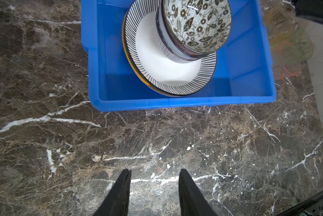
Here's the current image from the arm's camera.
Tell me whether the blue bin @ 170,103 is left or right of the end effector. right
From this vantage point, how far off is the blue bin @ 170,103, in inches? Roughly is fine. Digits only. 7
